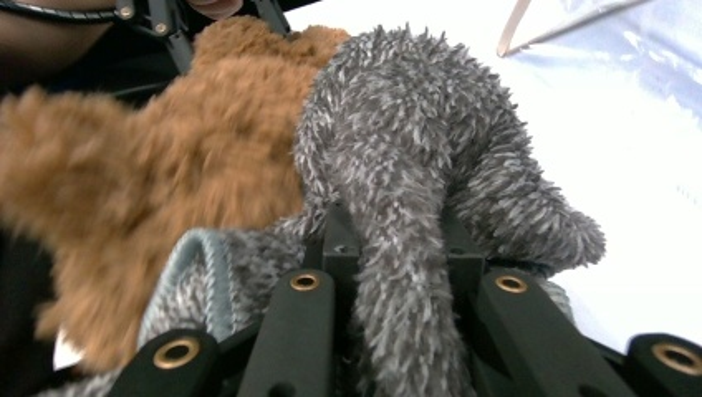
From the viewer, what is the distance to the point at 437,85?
10.3cm

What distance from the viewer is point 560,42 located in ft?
1.087

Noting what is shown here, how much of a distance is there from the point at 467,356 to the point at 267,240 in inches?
2.20

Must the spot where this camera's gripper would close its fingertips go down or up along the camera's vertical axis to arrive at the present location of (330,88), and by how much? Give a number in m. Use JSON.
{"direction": "up", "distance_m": 0.041}

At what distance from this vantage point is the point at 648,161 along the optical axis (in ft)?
0.744

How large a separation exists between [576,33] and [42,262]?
0.480 metres

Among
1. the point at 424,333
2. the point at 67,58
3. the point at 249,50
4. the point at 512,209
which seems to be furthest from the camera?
the point at 67,58

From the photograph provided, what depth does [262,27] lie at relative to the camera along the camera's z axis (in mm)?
224

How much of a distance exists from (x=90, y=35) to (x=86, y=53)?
78mm

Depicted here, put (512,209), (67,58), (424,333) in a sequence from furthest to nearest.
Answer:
(67,58), (512,209), (424,333)

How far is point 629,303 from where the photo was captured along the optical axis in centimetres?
17.6

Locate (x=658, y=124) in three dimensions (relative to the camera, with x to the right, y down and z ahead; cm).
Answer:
(21.0, -5.0, 24.4)

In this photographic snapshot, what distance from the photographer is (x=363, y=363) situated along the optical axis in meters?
0.064

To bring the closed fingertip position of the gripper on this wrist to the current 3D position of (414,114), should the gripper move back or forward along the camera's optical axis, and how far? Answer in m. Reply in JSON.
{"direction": "back", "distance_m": 0.019}

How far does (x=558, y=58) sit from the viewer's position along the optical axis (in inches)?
12.45

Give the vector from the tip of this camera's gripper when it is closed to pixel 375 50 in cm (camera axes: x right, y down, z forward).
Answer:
(-0.1, -5.5, 0.6)

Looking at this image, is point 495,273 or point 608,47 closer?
point 495,273

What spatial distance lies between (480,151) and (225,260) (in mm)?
77

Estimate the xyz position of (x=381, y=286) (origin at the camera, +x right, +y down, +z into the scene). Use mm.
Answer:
(6, 17, 69)

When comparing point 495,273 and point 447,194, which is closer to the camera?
point 495,273

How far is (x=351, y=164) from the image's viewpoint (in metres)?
0.090

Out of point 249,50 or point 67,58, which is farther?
point 67,58

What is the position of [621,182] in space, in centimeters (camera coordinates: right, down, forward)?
(16.8, -1.0, 22.1)

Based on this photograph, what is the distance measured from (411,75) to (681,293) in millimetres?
179

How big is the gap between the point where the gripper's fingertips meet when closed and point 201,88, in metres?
0.116

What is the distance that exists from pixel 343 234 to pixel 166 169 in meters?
0.098

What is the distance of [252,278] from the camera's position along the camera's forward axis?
0.088 m
